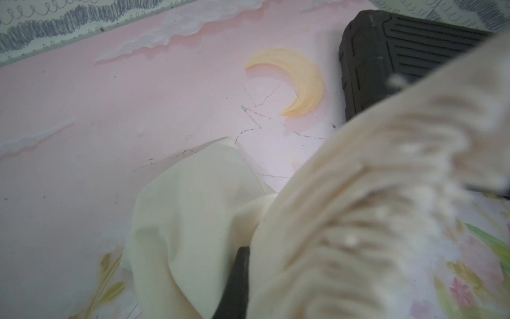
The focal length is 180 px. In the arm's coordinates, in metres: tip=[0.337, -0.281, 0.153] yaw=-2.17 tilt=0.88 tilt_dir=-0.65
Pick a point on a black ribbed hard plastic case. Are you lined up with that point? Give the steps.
Black ribbed hard plastic case: pixel (390, 43)
Spot straight below the gripper: (245, 245)
Gap right in the image ≈ 0.220 m
Gap up in the image ≈ 0.263 m
Image right, in the arm's axes = (cos(yaw), sin(yaw)) = (cos(-2.17), sin(-2.17)) = (-0.564, -0.826)
Image up, in the arm's axes = (-sin(yaw), cos(yaw)) = (0.826, -0.564)
Move = gap right * image right + gap up * image up = 0.220 * (-0.564, -0.826) + 0.263 * (0.826, -0.564) = (0.093, -0.330) m
New position = tip + move = (0.337, -0.281) + (0.093, -0.330) = (0.430, -0.611) m
Distance to move = sqrt(0.093^2 + (-0.330)^2) = 0.343 m
Lined up (within 0.02 m)? 0.343 >= 0.02, so no
